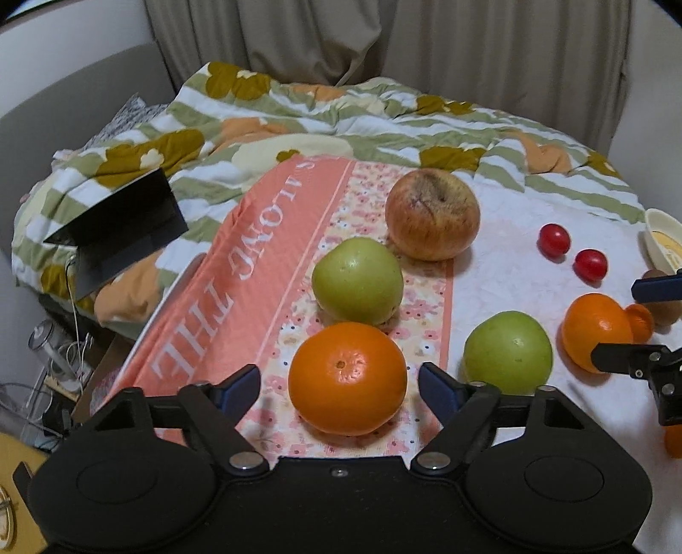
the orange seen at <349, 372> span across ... 6 centimeters
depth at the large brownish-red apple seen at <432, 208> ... 20 centimeters
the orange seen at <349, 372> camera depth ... 14 centimeters
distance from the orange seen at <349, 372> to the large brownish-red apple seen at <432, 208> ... 12 centimeters
